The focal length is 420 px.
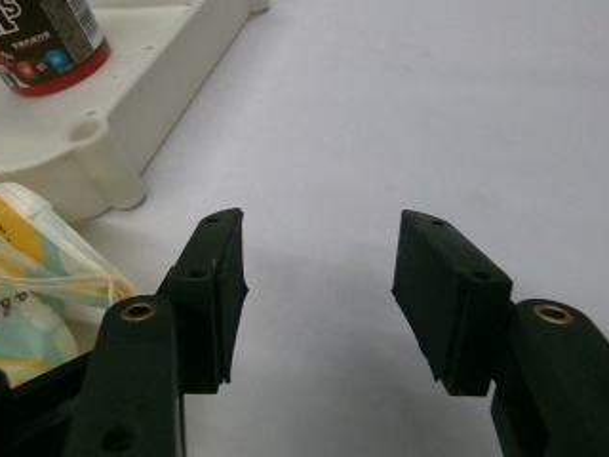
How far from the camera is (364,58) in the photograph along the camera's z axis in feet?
0.700

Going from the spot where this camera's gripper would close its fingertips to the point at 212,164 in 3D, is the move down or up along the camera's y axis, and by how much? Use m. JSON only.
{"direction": "up", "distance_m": 0.034}

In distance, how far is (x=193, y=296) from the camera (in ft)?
0.240

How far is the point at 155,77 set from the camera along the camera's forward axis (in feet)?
0.564

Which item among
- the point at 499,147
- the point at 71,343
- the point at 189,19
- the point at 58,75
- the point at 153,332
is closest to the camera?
the point at 153,332

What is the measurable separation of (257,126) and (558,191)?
0.124 m

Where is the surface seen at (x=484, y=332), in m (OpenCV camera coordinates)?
(0.033, 0.019, 0.077)

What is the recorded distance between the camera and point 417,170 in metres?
0.163

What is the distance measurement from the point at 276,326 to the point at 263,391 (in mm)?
20

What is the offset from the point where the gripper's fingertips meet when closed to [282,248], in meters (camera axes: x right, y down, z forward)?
(-0.011, 0.001, 0.036)

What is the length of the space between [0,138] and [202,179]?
127mm

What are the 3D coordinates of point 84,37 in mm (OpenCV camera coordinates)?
(-124, -108, 225)

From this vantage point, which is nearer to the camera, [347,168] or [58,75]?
[347,168]

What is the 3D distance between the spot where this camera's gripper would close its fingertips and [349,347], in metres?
0.033

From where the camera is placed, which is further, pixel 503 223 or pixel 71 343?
pixel 503 223

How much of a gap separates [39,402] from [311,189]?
0.119m

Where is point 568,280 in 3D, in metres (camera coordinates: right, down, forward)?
(0.080, 0.016, 0.129)

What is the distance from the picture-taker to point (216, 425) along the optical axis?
0.115 metres

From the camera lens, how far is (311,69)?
21.4 cm

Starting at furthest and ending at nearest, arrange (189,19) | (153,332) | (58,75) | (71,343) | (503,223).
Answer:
(58,75) → (189,19) → (503,223) → (71,343) → (153,332)

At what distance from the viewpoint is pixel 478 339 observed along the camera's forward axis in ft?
0.253

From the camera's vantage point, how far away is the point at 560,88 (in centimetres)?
18.1

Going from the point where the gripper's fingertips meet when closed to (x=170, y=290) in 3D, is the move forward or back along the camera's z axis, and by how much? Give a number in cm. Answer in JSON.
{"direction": "back", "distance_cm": 4.0}

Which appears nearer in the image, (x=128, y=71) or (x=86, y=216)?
(x=86, y=216)

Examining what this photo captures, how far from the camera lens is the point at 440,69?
7.87 inches

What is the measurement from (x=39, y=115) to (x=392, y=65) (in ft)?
0.627

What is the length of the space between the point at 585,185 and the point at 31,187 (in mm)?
198
